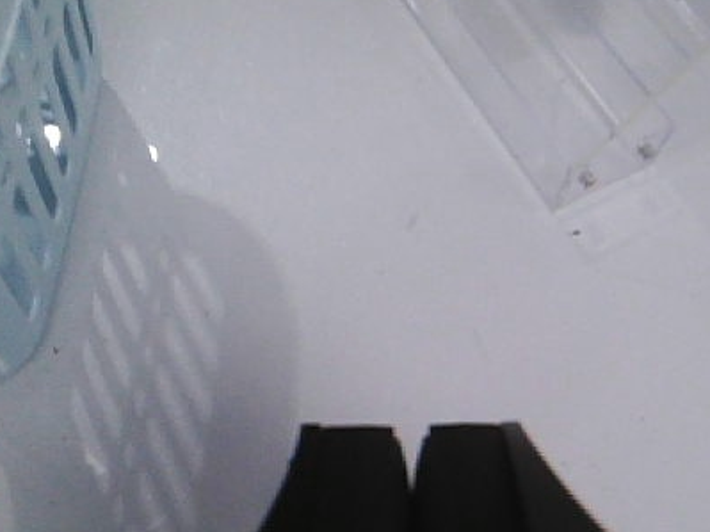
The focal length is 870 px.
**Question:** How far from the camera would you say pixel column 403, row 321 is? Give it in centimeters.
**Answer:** 35.4 cm from the camera.

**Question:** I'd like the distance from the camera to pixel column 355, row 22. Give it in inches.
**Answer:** 16.4 in or so.

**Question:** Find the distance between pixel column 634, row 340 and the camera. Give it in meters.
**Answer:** Around 0.354 m.

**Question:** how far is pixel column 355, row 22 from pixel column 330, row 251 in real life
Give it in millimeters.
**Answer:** Estimated: 122 mm.

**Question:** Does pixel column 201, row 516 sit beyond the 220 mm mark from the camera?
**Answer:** Yes

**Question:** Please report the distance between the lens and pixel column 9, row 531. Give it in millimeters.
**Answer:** It's about 319 mm away.

